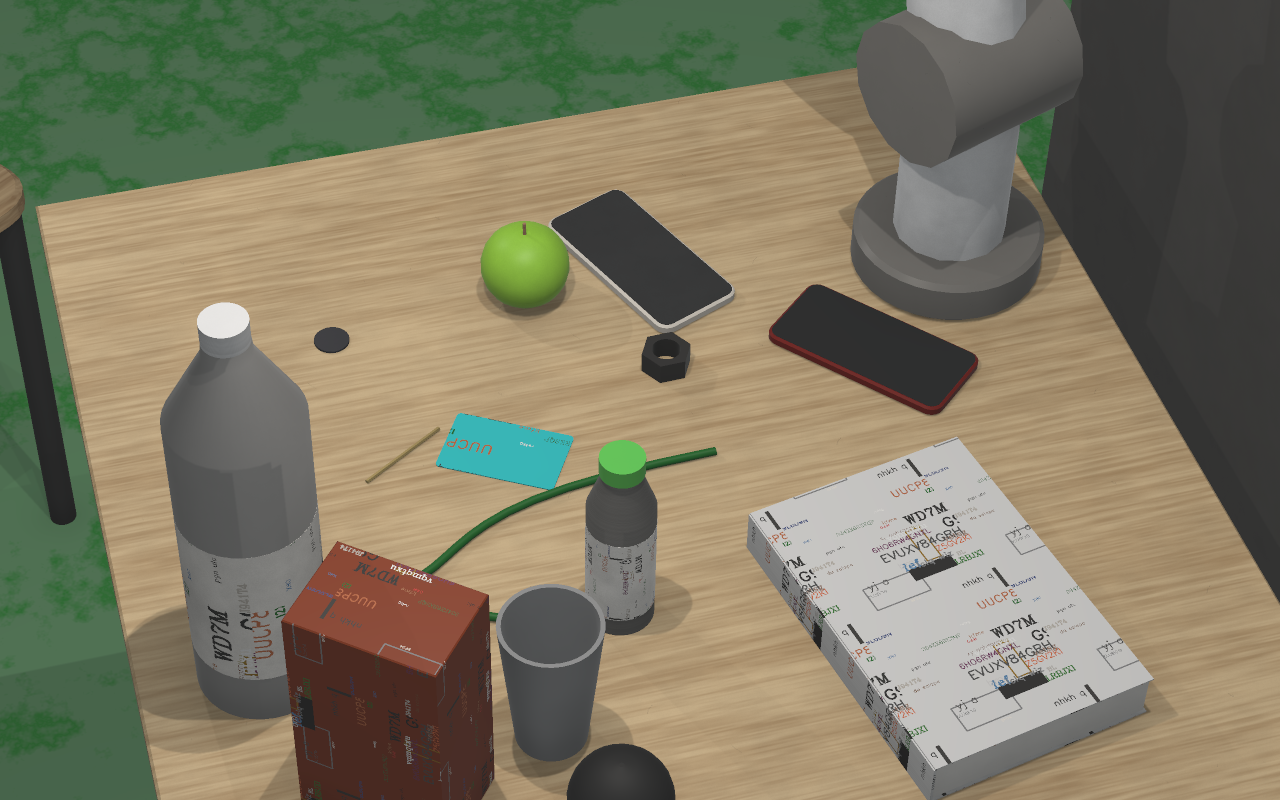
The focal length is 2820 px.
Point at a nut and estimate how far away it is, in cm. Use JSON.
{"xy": [665, 348], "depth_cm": 204.5}
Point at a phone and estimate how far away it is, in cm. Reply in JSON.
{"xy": [874, 349], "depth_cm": 204.8}
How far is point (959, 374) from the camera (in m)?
2.031
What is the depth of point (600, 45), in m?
3.628
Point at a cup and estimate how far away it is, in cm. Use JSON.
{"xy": [551, 690], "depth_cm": 172.7}
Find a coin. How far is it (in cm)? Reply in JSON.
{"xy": [331, 340], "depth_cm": 205.3}
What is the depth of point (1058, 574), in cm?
186.3
